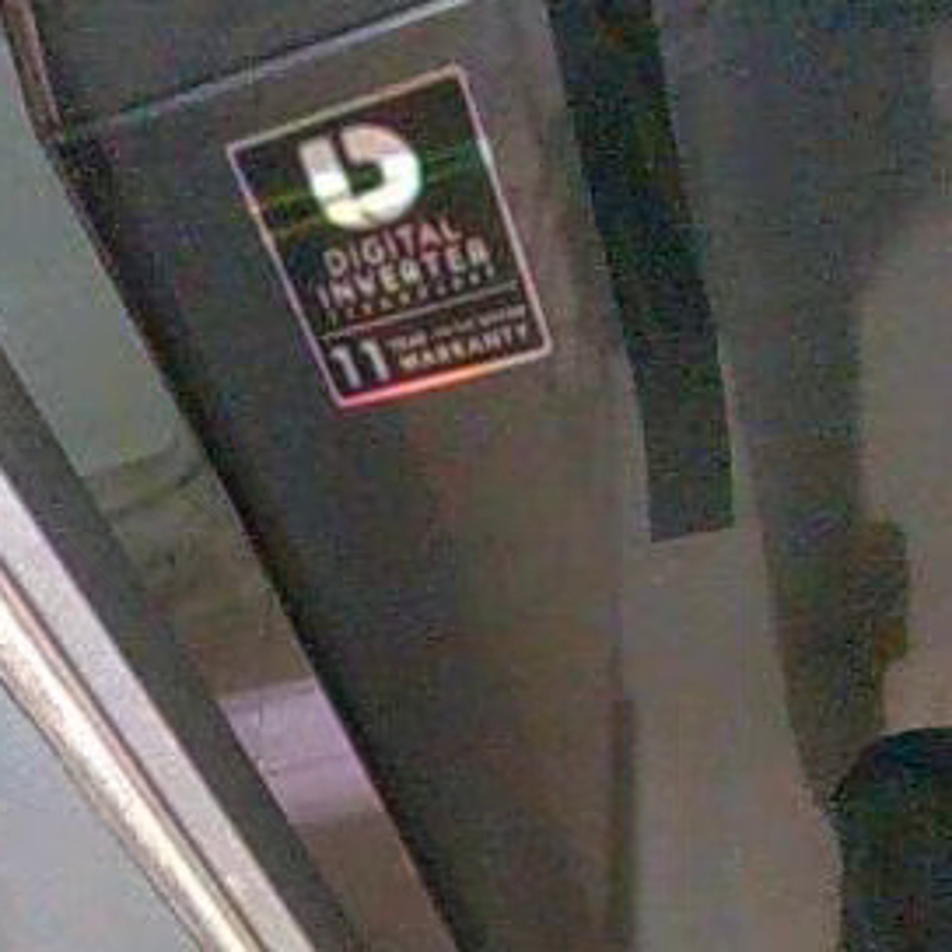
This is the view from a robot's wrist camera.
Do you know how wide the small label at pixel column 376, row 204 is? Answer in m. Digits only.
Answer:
0.048
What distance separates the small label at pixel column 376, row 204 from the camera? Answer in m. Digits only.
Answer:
0.278
